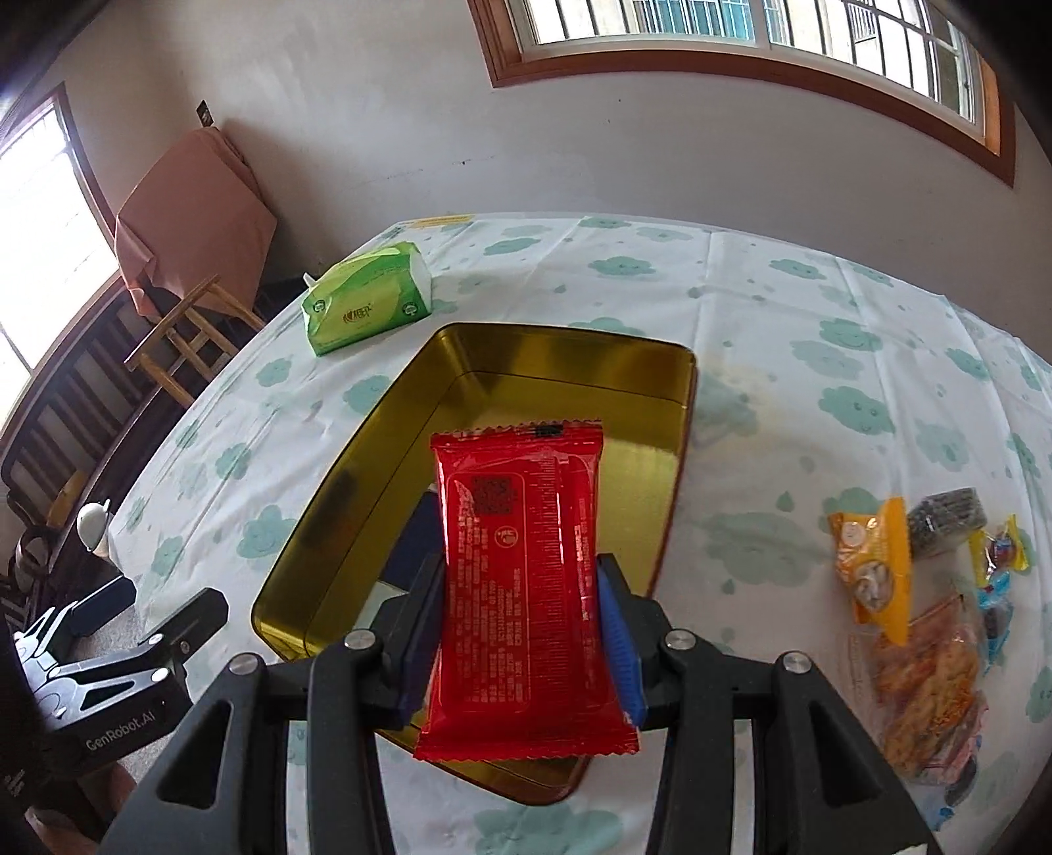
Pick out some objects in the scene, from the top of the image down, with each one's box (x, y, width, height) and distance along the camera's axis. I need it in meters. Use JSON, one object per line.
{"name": "green tissue pack", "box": [302, 242, 129, 113], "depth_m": 0.355}
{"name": "gold metal tray", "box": [252, 323, 444, 481], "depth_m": 0.300}

